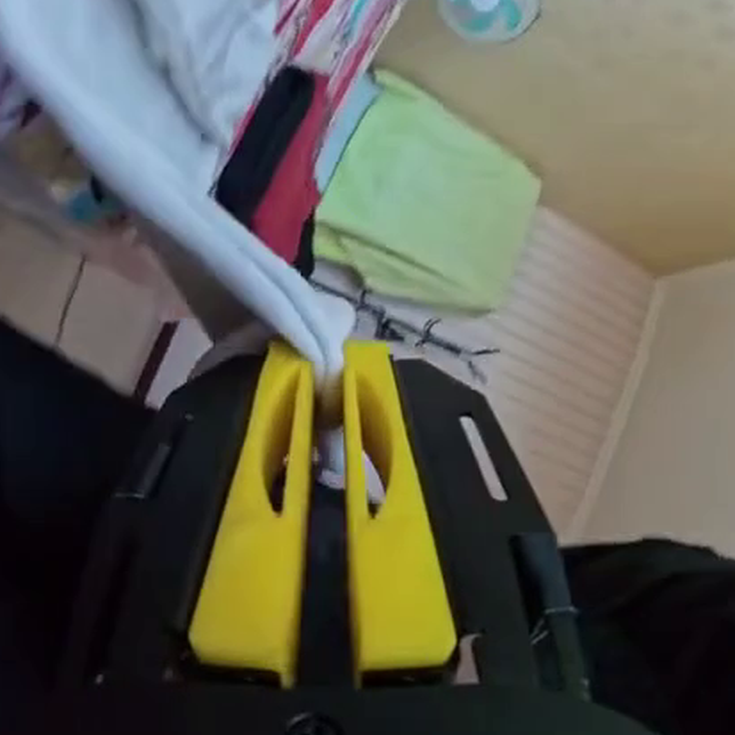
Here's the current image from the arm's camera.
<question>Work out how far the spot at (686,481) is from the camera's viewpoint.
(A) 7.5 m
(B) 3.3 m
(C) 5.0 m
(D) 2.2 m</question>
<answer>(D)</answer>
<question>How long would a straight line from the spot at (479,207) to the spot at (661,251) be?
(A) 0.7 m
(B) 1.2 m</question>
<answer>(B)</answer>
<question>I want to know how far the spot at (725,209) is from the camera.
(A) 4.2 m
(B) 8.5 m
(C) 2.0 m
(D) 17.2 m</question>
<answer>(C)</answer>
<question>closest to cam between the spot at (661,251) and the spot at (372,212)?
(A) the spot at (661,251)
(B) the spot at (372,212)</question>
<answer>(B)</answer>
